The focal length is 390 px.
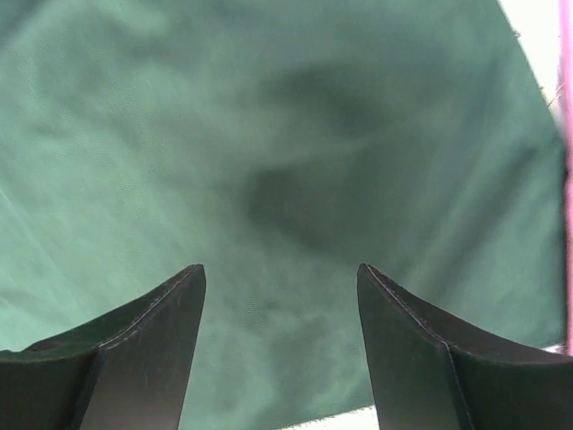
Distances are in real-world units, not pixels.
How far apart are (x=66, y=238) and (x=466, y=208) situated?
0.679 feet

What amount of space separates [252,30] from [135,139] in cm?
7.6

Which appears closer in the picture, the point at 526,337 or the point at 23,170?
the point at 526,337

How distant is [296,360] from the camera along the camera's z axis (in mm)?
208

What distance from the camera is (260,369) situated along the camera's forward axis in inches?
8.50

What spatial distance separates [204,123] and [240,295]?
0.09 meters

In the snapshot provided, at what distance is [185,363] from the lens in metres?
0.12

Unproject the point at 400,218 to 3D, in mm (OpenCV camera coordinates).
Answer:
(49, 2, 171)

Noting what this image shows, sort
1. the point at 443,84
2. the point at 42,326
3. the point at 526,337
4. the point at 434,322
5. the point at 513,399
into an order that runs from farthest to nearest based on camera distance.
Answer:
the point at 42,326 > the point at 526,337 > the point at 443,84 > the point at 434,322 > the point at 513,399

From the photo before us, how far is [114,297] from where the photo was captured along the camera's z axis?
0.734 ft

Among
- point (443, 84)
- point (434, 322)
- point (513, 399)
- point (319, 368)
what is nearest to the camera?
point (513, 399)

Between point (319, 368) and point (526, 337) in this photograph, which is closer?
point (526, 337)

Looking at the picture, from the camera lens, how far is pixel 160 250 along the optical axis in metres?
0.20

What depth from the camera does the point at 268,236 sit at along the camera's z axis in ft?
0.62

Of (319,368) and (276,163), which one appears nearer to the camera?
(276,163)

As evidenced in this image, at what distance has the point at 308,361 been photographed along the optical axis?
0.678 ft

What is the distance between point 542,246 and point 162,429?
15.7 cm

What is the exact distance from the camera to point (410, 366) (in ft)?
0.28

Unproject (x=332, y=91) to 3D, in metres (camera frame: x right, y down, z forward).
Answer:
(0.019, -0.050, 0.160)

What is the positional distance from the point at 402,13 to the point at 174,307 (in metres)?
0.13

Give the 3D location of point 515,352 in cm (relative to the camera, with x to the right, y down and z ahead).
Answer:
(4.0, 2.4, 6.7)

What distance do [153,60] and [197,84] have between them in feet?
0.07

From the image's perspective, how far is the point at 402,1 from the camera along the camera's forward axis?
0.14m
